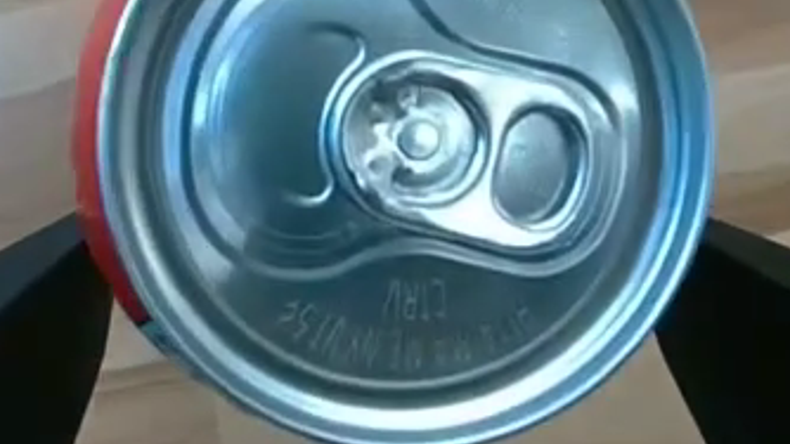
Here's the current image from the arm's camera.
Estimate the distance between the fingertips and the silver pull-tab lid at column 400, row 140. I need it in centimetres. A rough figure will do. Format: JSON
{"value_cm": 3}

